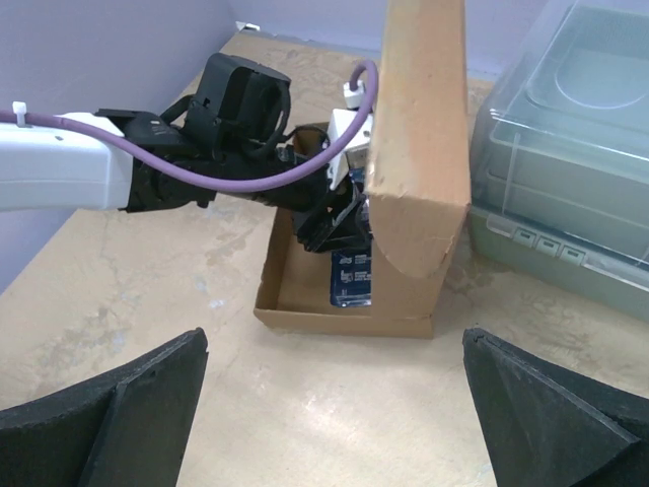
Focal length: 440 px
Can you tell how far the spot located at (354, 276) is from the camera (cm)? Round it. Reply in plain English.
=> The spot located at (354, 276) sits 51 centimetres from the camera.
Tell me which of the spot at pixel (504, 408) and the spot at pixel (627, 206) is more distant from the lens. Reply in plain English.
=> In terms of distance to the camera, between the spot at pixel (504, 408) and the spot at pixel (627, 206) the larger belongs to the spot at pixel (627, 206).
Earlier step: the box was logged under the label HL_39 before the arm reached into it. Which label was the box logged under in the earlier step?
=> HL_39
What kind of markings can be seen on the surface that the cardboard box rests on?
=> Blotchy, worn patches
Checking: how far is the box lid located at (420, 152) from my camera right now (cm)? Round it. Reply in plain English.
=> The box lid located at (420, 152) appears at a camera distance of 26 centimetres.
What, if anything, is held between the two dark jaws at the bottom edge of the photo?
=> Nothing is held between the two dark jaws.
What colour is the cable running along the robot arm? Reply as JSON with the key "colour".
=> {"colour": "purple"}
